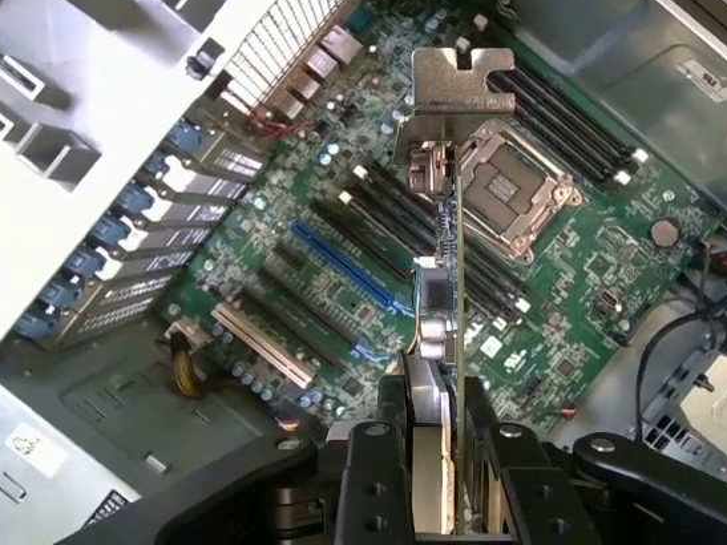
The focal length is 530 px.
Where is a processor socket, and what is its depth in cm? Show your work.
Pixel: (516, 186)
Opposite edges: (475, 230), (541, 152)
Apparent span = sqrt((541 - 475)^2 + (230 - 152)^2) = 102 px
Actual span ≈ 7.4 cm
Distance from the camera = focal length * actual span / apparent span = 530 * 7.4 / 102 = 38.5 cm
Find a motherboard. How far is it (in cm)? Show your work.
Pixel: (306, 271)
Opposite edges: (278, 135), (597, 374)
Apparent span = sqrt((597 - 278)^2 + (374 - 135)^2) = 399 px
Actual span ≈ 29.2 cm
Distance from the camera = focal length * actual span / apparent span = 530 * 29.2 / 399 = 38.8 cm
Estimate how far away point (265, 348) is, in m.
0.371
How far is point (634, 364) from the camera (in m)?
0.395
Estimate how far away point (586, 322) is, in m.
0.384
